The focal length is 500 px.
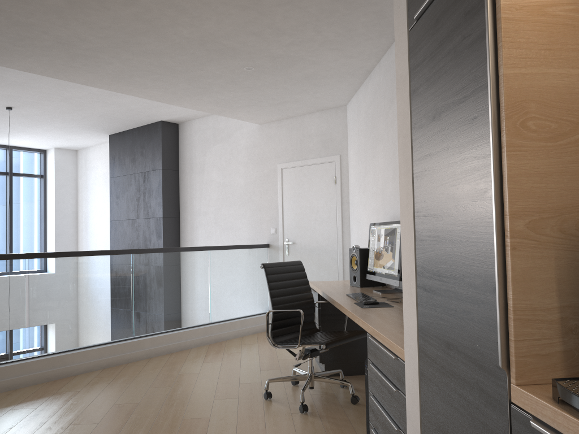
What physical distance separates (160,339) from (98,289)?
850 mm

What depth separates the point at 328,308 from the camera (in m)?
4.25

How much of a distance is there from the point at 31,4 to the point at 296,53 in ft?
6.38

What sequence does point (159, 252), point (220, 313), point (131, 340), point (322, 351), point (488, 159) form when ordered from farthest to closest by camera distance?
1. point (220, 313)
2. point (159, 252)
3. point (131, 340)
4. point (322, 351)
5. point (488, 159)

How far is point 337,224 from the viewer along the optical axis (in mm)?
5887

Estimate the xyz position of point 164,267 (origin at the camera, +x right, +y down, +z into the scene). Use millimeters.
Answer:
(-1328, 533, 5343)

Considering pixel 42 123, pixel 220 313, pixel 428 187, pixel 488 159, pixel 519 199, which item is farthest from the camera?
pixel 42 123

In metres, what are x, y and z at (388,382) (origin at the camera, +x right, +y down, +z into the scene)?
(0.41, 0.69, 2.07)

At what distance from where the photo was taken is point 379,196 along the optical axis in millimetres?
4464

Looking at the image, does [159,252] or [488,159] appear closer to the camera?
[488,159]

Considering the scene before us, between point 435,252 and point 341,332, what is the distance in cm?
231

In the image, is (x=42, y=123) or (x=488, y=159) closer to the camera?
(x=488, y=159)

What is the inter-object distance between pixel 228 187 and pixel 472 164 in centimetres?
597

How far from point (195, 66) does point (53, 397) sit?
9.60ft

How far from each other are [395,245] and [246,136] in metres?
3.79

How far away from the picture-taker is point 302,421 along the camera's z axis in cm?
322

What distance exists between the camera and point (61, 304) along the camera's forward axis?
177 inches

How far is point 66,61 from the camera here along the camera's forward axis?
420cm

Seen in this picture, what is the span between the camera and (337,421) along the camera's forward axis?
321 cm

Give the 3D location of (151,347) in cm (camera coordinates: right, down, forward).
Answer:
(-140, 132, 507)

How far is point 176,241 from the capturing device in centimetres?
774

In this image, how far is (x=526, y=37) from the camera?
3.73ft

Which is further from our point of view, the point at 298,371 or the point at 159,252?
the point at 159,252
